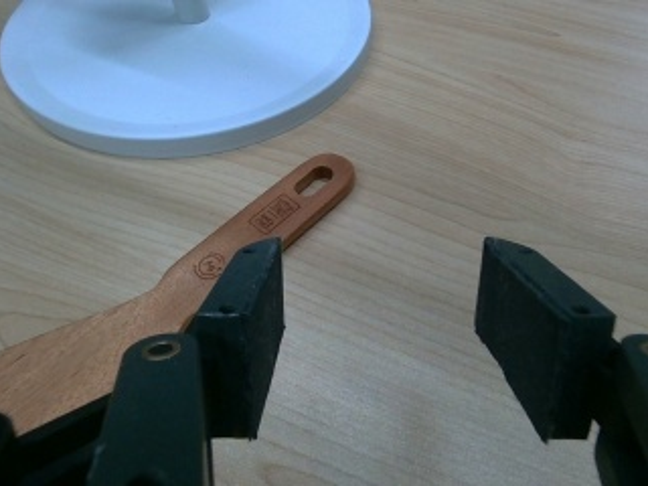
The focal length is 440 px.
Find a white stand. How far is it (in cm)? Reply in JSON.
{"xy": [146, 86], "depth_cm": 22.2}
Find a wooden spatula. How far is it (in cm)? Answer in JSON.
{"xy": [35, 379], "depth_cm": 14.4}
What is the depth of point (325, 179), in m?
0.197
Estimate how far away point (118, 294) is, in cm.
16.9
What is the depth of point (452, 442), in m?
0.141
